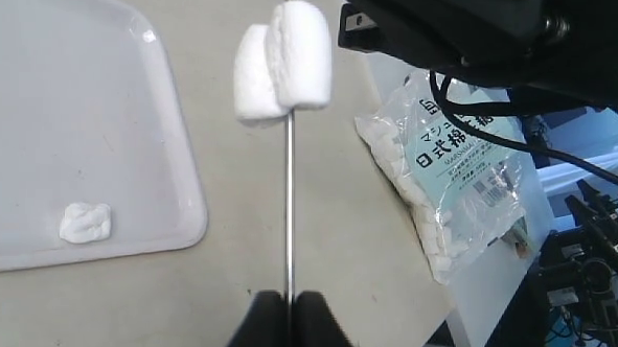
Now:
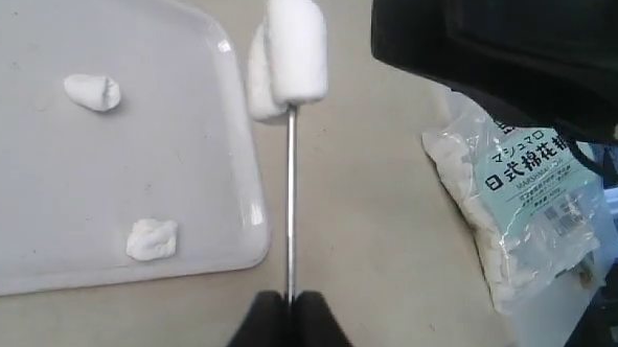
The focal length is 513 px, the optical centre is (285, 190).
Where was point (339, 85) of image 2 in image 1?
hidden
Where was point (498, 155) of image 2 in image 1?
[426, 134]
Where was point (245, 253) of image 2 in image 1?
[182, 234]
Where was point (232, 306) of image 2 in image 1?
[172, 285]
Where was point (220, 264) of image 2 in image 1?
[157, 245]
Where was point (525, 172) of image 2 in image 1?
[452, 149]
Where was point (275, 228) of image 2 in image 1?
[211, 209]
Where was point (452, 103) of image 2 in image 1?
[381, 90]
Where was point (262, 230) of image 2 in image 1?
[199, 212]
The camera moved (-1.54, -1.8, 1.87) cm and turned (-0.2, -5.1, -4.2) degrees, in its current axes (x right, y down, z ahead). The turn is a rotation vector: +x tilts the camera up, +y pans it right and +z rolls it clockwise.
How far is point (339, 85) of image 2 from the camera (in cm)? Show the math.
Match in image 1: hidden, so can't triangulate
Depth by eye ≈ 55.6 cm
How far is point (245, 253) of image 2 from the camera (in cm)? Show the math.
Match in image 1: (182, 234)
Lens distortion: small
With the camera's turn undone = (182, 234) rotated by (0.2, 5.1, 4.2) degrees = (226, 226)
Parallax in y = 226 − 253 = -27 px
Pixels from centre = 226 − 190 = 36 px
Depth = (focal length × move down − pixels from centre × move ahead) ÷ parallax = (513 × (-1.8) − 36 × 1.87) ÷ (-27) = (-923.4 − 67.32) ÷ (-27) = -990.72 ÷ (-27) = 36.7 cm
